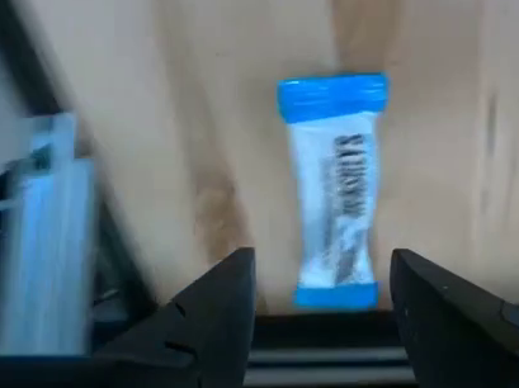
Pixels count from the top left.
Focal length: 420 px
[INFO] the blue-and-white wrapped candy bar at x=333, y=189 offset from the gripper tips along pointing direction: 0.04 m.
